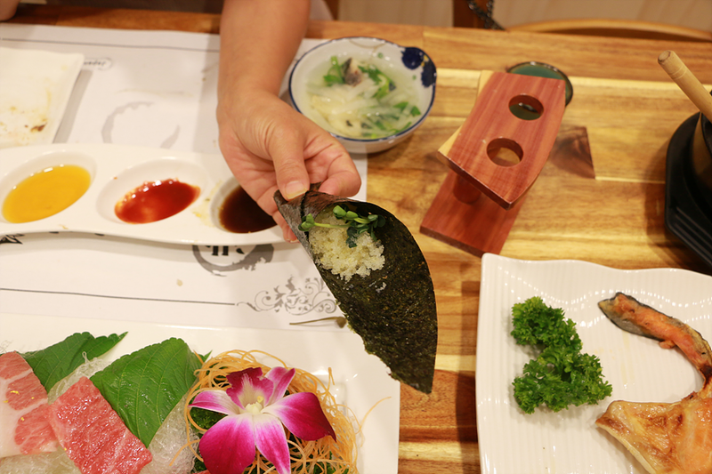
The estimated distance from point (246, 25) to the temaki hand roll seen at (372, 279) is 28.6 centimeters.
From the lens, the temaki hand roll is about 29.7 centimeters away.
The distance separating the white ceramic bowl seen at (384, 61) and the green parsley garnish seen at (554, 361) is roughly 30.2 centimeters.
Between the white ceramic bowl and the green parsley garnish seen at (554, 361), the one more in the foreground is the green parsley garnish.
